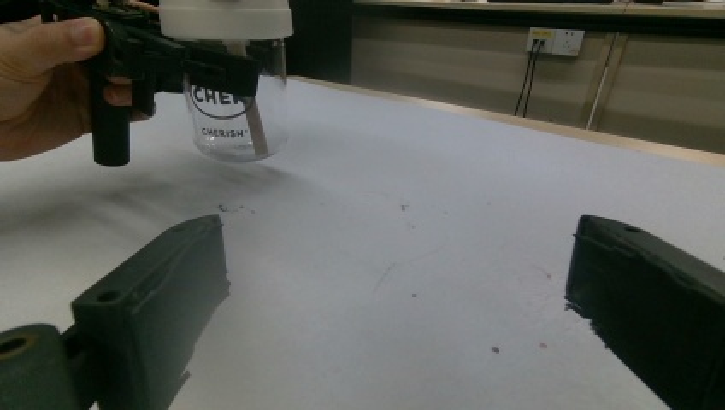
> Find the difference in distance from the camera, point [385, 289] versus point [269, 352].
3.3 cm.
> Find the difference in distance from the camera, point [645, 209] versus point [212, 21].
5.2 cm.
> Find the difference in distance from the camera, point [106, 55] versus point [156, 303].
14.0 cm.
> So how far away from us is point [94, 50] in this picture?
20.0 cm.
